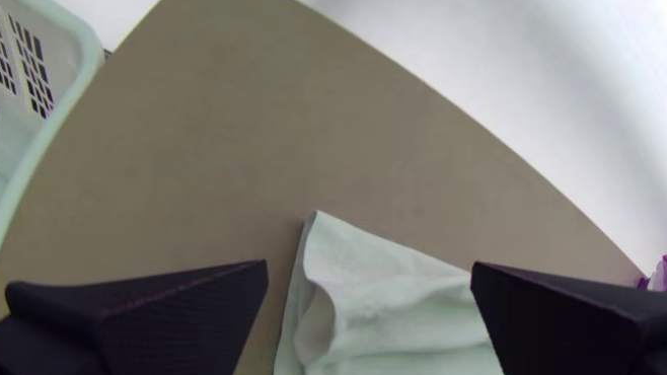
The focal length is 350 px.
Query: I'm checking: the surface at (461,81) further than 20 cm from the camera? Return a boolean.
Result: True
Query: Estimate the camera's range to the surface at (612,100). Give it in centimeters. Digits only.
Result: 33.0
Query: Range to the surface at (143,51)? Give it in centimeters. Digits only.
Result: 22.5
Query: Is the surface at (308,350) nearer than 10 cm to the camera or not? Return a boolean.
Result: False
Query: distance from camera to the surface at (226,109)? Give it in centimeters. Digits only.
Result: 24.5
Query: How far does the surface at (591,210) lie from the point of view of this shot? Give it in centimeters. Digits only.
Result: 49.8
